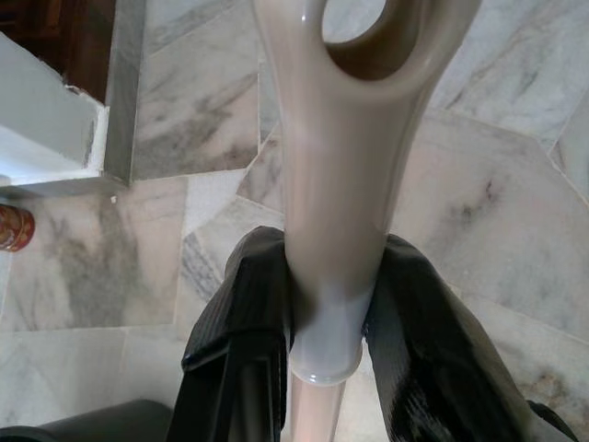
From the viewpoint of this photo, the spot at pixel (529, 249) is 661 mm away.
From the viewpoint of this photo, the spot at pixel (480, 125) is 719 mm away.
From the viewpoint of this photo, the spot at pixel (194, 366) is 63 mm away.
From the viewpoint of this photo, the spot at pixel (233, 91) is 850 mm away.
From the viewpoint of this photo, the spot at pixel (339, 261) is 71 mm away.
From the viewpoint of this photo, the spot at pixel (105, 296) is 815 mm away.
